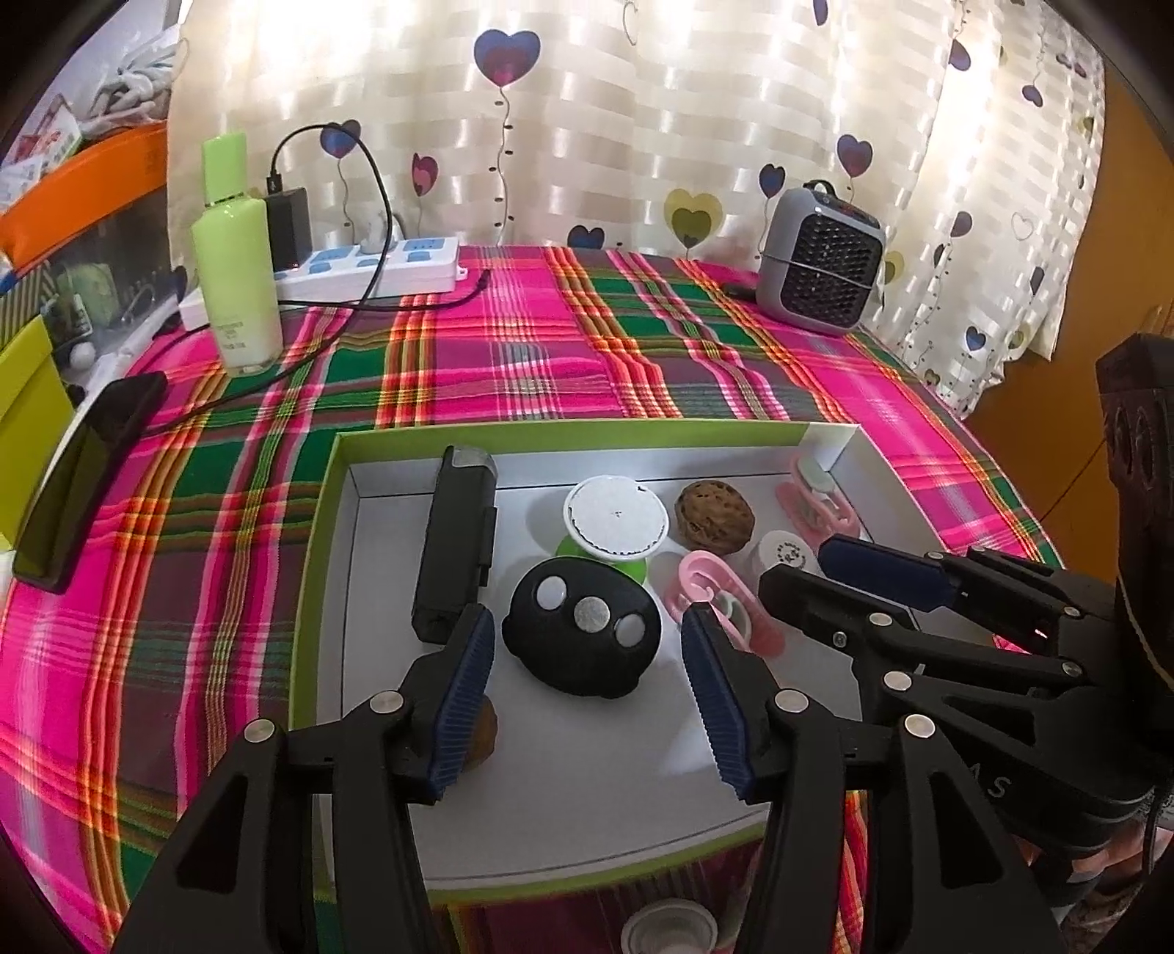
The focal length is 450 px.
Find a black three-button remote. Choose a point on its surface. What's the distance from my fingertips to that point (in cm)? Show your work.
Where the fingertips would meet: at (586, 616), depth ≈ 13.1 cm
Black three-button remote: at (584, 635), depth ≈ 12.6 cm
Ahead = object depth − fingertip depth = 12.6 − 13.1 = -0.5 cm
Right of the fingertips ≈ -0.1 cm
Down from the fingertips ≈ 0.5 cm
Total distance = √(ahead² + right² + down²) = √((-0.5)² + (-0.1)² + 0.5²) = 0.7 cm
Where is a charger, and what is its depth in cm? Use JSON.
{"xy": [382, 265], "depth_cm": 28.1}
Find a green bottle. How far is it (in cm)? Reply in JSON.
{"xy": [235, 257], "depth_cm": 16.6}
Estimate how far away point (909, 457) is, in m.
0.259
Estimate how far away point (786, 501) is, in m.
0.199
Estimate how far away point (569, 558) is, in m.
0.138
